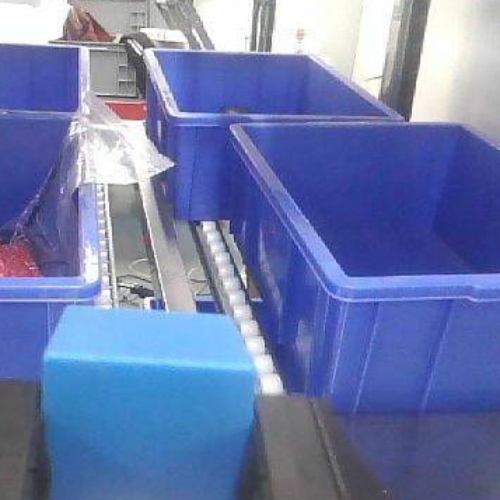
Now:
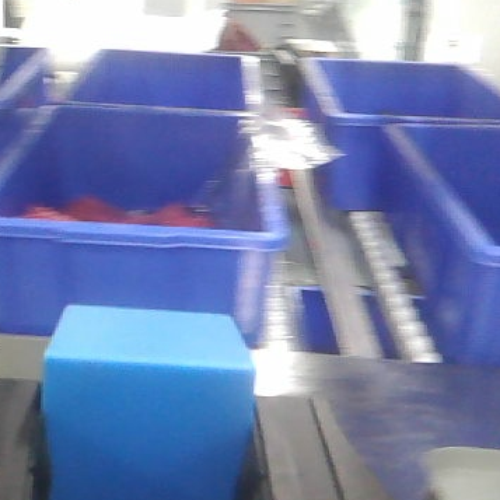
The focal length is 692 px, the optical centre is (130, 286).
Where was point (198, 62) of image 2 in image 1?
[24, 53]
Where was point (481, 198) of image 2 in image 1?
[331, 202]
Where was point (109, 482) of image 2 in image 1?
moved
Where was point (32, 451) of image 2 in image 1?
on the gripper
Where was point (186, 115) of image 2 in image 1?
[2, 118]
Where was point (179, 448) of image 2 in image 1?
moved
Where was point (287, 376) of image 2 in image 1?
hidden
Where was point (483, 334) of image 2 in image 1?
[342, 379]
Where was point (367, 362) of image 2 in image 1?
hidden
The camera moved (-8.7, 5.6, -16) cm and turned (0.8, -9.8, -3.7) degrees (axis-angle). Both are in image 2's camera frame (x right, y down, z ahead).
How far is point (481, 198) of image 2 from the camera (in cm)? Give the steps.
In image 1: (331, 202)
Lens distortion: small
With the camera's turn undone = (331, 202) rotated by (-0.8, 9.8, 3.7) degrees = (472, 224)
Shift in y = 224 - 198 = 26 px
Pixels from centre = 224 - 286 = -62 px
Depth = (focal length * move down - pixels from centre * move ahead) / shift = (692 * 5.6 - (-62) * (-16)) / 26 = (3875.2 - 992) / 26 = 2883.2 / 26 = 110.9 cm
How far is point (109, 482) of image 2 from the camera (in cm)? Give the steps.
In image 1: it moved, so can't triangulate
Estimated depth ≈ 11.6 cm
